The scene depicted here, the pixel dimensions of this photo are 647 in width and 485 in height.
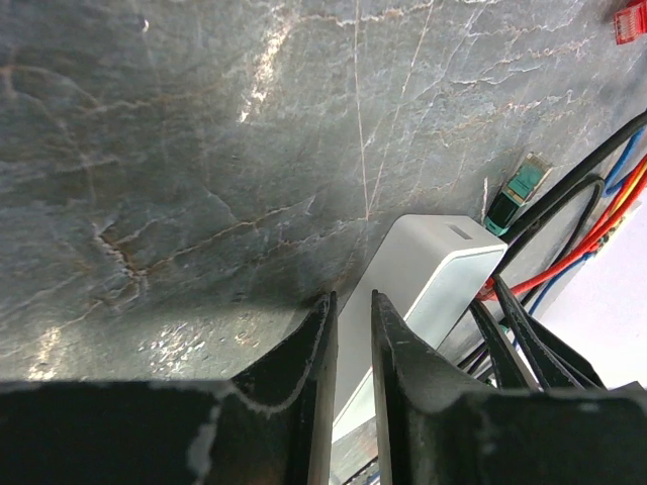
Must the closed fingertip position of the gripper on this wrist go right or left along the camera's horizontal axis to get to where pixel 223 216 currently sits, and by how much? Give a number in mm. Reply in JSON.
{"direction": "left", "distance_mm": 31}

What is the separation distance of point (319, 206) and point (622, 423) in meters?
0.090

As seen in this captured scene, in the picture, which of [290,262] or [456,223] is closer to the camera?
[290,262]

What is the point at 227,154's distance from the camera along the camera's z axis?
85 millimetres

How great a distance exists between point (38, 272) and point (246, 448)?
0.054 meters

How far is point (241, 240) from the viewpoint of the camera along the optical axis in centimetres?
10.3

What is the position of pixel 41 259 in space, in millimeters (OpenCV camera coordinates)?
(-45, 3, 74)

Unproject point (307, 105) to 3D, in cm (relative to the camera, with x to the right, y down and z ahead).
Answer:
(-0.3, -2.8, 9.0)

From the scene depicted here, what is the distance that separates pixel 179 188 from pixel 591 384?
227 mm

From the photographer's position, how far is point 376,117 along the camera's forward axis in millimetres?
107

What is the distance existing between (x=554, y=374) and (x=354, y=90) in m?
0.166

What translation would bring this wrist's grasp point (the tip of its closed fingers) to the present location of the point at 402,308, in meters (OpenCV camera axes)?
(0.017, 0.004, 0.001)

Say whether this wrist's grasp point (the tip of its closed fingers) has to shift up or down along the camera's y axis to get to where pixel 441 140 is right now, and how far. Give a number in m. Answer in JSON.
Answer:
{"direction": "up", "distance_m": 0.051}

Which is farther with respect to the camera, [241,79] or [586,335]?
[586,335]

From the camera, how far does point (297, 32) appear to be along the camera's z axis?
0.078 meters

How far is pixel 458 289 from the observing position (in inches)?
6.76

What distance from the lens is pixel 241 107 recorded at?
80 millimetres

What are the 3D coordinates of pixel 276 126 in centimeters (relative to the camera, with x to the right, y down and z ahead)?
(-0.9, -2.3, 8.8)

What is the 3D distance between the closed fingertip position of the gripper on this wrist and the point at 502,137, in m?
0.087

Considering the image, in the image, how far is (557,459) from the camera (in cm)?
2.9

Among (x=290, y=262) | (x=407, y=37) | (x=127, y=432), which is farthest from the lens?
(x=290, y=262)

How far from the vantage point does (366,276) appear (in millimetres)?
157

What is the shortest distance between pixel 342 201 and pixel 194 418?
3.61 inches

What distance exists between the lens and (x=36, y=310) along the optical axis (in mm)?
79

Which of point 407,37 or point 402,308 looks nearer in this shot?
point 407,37

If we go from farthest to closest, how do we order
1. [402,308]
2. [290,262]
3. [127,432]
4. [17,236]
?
[402,308], [290,262], [17,236], [127,432]
